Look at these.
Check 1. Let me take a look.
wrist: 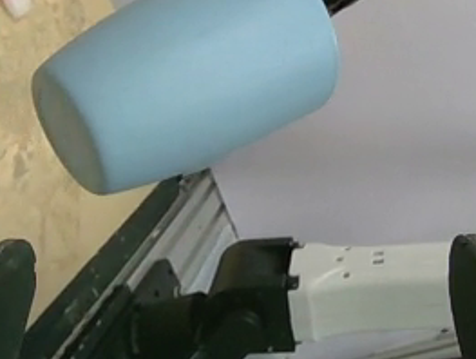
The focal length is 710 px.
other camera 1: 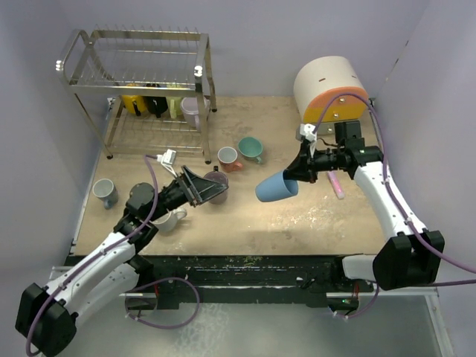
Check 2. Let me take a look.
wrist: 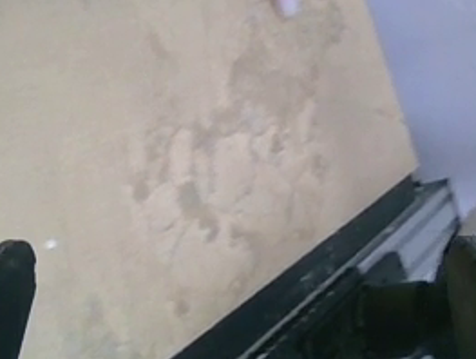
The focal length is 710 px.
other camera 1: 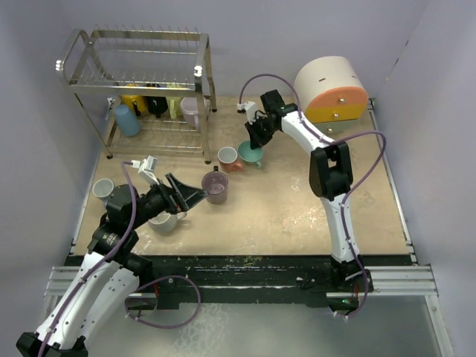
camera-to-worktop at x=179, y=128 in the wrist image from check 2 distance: 505 mm.
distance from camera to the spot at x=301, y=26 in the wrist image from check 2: 676 mm.
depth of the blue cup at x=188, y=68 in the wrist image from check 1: 256 mm.
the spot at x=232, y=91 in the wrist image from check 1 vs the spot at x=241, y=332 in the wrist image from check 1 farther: The spot at x=241, y=332 in the wrist image from check 1.
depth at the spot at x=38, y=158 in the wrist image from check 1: 557 mm.
